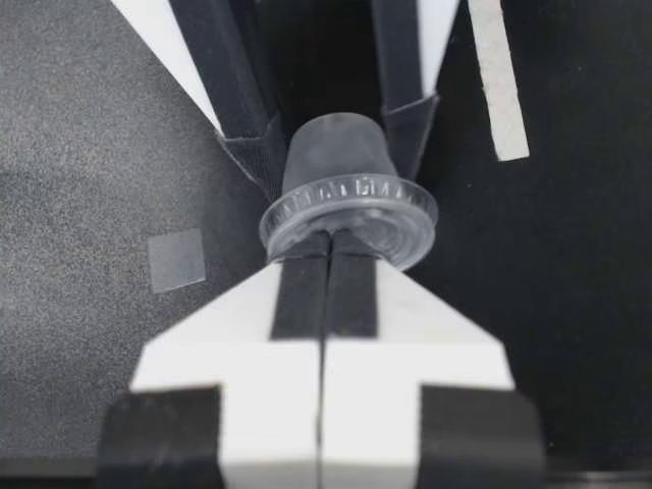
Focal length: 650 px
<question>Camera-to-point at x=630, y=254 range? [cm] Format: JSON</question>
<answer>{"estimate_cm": 16.9}</answer>
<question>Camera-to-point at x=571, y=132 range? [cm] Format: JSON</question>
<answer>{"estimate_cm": 17.7}</answer>
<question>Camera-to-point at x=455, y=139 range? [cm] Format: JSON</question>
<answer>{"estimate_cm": 18.4}</answer>
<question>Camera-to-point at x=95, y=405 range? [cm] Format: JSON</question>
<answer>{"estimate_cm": 20.0}</answer>
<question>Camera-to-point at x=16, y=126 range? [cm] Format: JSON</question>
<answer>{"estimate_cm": 22.2}</answer>
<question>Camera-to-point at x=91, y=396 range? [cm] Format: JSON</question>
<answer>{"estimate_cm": 20.1}</answer>
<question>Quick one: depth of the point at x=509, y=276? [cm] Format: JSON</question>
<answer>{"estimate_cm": 17.5}</answer>
